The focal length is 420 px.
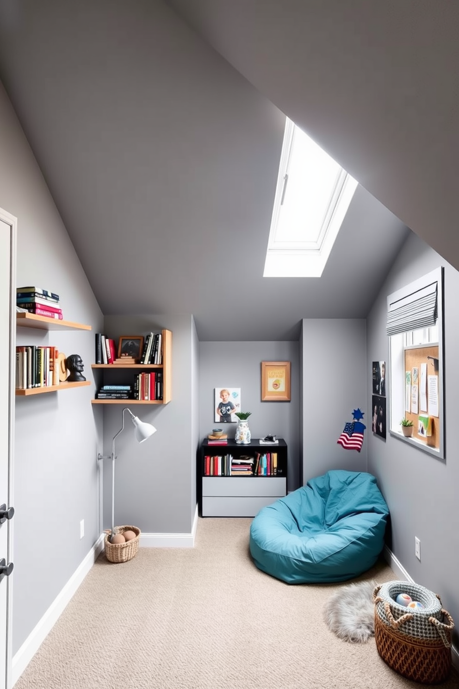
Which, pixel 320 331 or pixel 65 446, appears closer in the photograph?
pixel 65 446

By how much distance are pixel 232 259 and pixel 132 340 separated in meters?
1.09

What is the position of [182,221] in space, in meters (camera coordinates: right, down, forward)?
(-0.31, -0.80, 2.74)

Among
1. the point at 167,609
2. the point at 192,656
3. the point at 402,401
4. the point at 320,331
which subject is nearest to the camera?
the point at 192,656

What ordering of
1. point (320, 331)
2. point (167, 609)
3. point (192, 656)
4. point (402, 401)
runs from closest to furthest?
point (192, 656) < point (167, 609) < point (402, 401) < point (320, 331)

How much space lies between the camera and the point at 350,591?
8.59 feet

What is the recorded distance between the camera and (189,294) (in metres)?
3.40

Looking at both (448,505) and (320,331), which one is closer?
(448,505)

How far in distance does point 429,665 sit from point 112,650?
1546mm

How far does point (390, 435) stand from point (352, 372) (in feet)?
2.64

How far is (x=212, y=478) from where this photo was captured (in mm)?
3957

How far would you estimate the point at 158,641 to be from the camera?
224 cm

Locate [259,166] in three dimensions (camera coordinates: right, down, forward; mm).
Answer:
(172, -1009, 2381)

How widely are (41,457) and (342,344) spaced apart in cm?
263

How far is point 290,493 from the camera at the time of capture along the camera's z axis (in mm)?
3789

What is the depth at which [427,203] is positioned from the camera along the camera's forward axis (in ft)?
4.11

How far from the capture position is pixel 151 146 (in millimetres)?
2301

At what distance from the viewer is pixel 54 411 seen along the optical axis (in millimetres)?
2518

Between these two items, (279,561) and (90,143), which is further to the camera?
(279,561)

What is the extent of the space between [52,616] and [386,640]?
5.92 ft

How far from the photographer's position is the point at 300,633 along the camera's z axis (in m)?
2.30

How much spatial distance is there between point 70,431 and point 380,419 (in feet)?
7.65

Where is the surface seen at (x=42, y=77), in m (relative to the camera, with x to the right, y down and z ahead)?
(-0.90, -1.28, 2.01)
